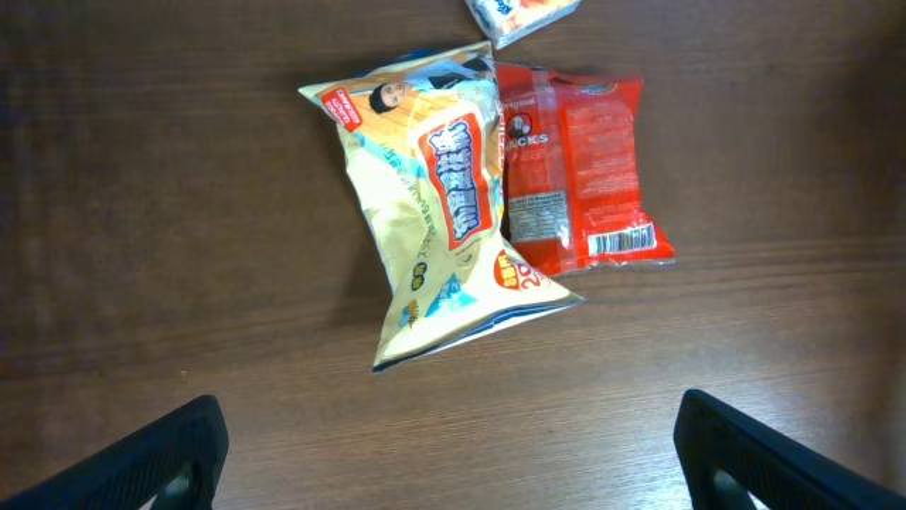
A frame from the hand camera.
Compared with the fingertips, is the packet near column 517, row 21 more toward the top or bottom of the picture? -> The packet near column 517, row 21 is closer to the top edge than the fingertips.
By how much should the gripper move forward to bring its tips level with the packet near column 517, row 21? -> Roughly 29.7 cm ahead of the tips.
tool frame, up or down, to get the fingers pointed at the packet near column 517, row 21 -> Move the gripper up.
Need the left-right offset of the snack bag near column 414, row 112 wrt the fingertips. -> 2.5 cm left or so.
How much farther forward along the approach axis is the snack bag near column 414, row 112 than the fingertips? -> I'd say 22.4 cm.
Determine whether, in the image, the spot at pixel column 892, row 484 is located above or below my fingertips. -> In the image, the spot at pixel column 892, row 484 is below the fingertips.
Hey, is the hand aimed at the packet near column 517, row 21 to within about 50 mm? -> no
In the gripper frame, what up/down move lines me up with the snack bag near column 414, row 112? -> The gripper should go 2.7 cm up.
